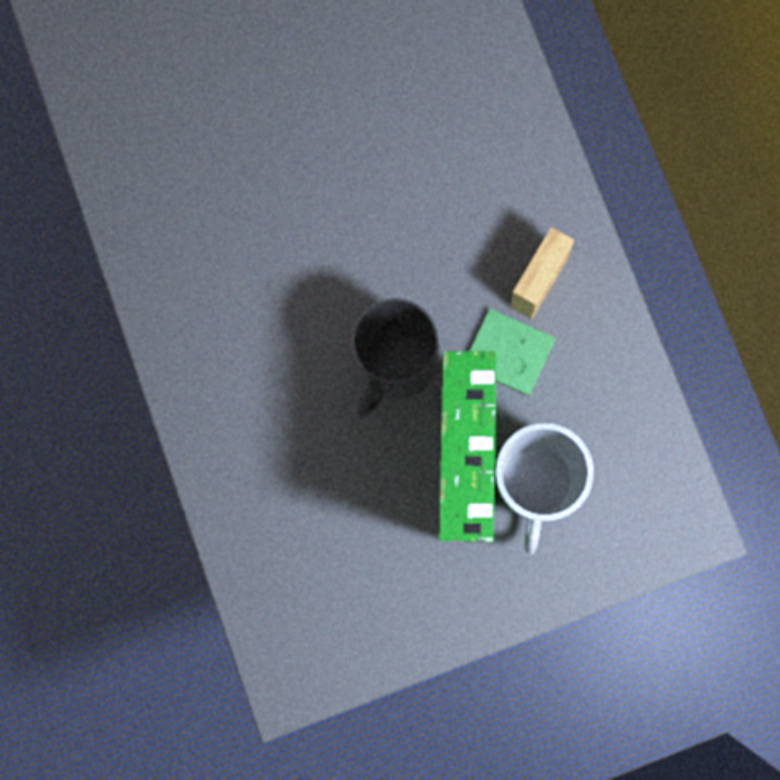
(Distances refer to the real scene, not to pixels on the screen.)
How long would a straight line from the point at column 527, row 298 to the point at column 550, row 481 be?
7.9in
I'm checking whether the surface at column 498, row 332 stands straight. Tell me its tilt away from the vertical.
90°
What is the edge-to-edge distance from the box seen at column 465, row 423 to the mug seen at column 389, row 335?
0.6in
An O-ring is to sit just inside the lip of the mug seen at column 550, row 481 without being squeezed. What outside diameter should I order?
3.3in
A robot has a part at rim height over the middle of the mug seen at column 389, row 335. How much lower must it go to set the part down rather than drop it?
4.2in
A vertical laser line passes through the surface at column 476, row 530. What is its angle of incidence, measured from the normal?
0°
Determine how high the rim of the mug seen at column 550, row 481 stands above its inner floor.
4.6in
